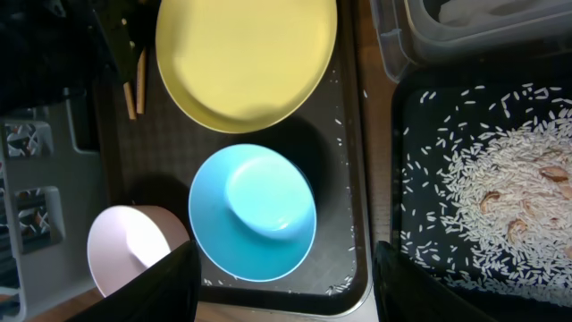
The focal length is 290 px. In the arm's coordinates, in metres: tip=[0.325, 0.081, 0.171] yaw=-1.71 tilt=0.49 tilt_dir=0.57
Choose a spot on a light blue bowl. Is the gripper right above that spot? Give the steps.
Light blue bowl: at (251, 199)
Going straight down, the gripper lands at: (348, 186)
Error right in the picture: about -0.096 m
Error up in the picture: about -0.020 m
Picture right, in the arm's axes = (cos(yaw), sin(yaw)) = (cos(-1.71), sin(-1.71)) = (-0.139, -0.990)
Picture up, in the arm's axes = (-sin(yaw), cos(yaw)) = (0.990, -0.139)
Move = error right * picture right + error up * picture up = -0.096 * (-0.139, -0.990) + (-0.020) * (0.990, -0.139) = (-0.006, 0.098) m
New position = tip + move = (0.325, 0.081) + (-0.006, 0.098) = (0.319, 0.179) m
Distance to move = sqrt((-0.006)^2 + 0.098^2) = 0.098 m
Lined up (within 0.02 m)? 0.098 >= 0.02, so no
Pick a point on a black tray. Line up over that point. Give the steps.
Black tray: at (157, 147)
Going straight down, the gripper lands at: (348, 186)
Error right in the picture: about -0.213 m
Error up in the picture: about 0.032 m
Picture right, in the arm's axes = (cos(yaw), sin(yaw)) = (cos(-1.71), sin(-1.71)) = (-0.139, -0.990)
Picture up, in the arm's axes = (-sin(yaw), cos(yaw)) = (0.990, -0.139)
Move = error right * picture right + error up * picture up = -0.213 * (-0.139, -0.990) + 0.032 * (0.990, -0.139) = (0.061, 0.206) m
New position = tip + move = (0.325, 0.081) + (0.061, 0.206) = (0.386, 0.287) m
Distance to move = sqrt(0.061^2 + 0.206^2) = 0.215 m
Lined up before the move (within 0.02 m)? 0.215 >= 0.02, so no
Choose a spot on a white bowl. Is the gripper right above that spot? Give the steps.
White bowl: at (138, 233)
Going straight down, the gripper lands at: (348, 186)
Error right in the picture: about -0.243 m
Error up in the picture: about -0.069 m
Picture right, in the arm's axes = (cos(yaw), sin(yaw)) = (cos(-1.71), sin(-1.71)) = (-0.139, -0.990)
Picture up, in the arm's axes = (-sin(yaw), cos(yaw)) = (0.990, -0.139)
Move = error right * picture right + error up * picture up = -0.243 * (-0.139, -0.990) + (-0.069) * (0.990, -0.139) = (-0.035, 0.250) m
New position = tip + move = (0.325, 0.081) + (-0.035, 0.250) = (0.290, 0.331) m
Distance to move = sqrt((-0.035)^2 + 0.250^2) = 0.252 m
Lined up (within 0.02 m)? 0.252 >= 0.02, so no
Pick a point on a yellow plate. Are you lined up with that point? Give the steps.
Yellow plate: at (245, 49)
Going straight down, the gripper lands at: (348, 186)
Error right in the picture: about -0.100 m
Error up in the picture: about 0.127 m
Picture right, in the arm's axes = (cos(yaw), sin(yaw)) = (cos(-1.71), sin(-1.71)) = (-0.139, -0.990)
Picture up, in the arm's axes = (-sin(yaw), cos(yaw)) = (0.990, -0.139)
Move = error right * picture right + error up * picture up = -0.100 * (-0.139, -0.990) + 0.127 * (0.990, -0.139) = (0.140, 0.081) m
New position = tip + move = (0.325, 0.081) + (0.140, 0.081) = (0.465, 0.162) m
Distance to move = sqrt(0.140^2 + 0.081^2) = 0.162 m
Lined up (within 0.02 m)? 0.162 >= 0.02, so no
